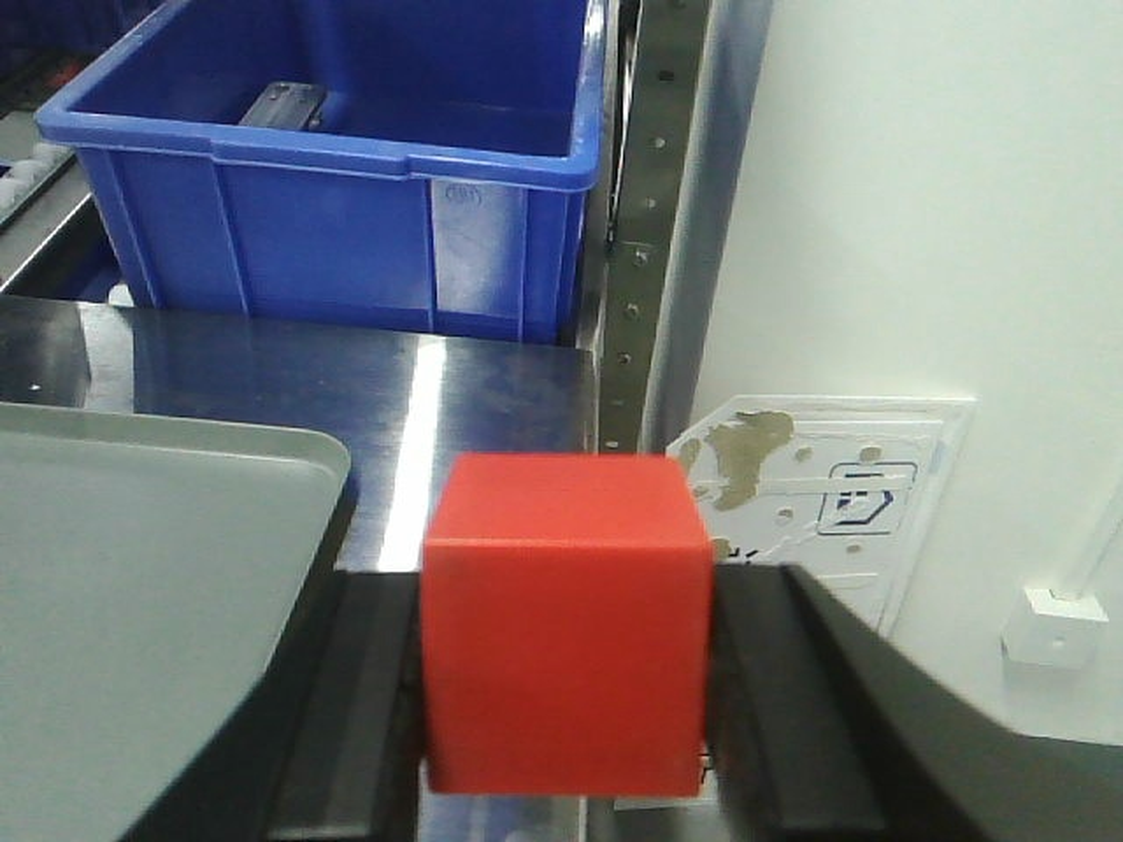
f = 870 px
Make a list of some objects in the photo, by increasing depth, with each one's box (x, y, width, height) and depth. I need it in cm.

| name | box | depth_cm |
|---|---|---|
| gray tray | [0, 403, 349, 439] | 40.4 |
| blue plastic bin | [39, 0, 565, 342] | 52.3 |
| gray metal object | [0, 296, 593, 546] | 54.0 |
| gray metal object | [598, 0, 113, 453] | 64.3 |
| gray metal object | [0, 161, 105, 134] | 67.5 |
| gray metal object | [640, 0, 134, 453] | 73.9 |
| white plastic block | [11, 158, 38, 26] | 81.2 |
| gray metal object | [239, 81, 87, 51] | 84.4 |
| white plastic block | [32, 142, 38, 25] | 84.9 |
| white panel | [669, 396, 301, 237] | 92.8 |
| white plastic block | [1002, 588, 107, 82] | 101.1 |

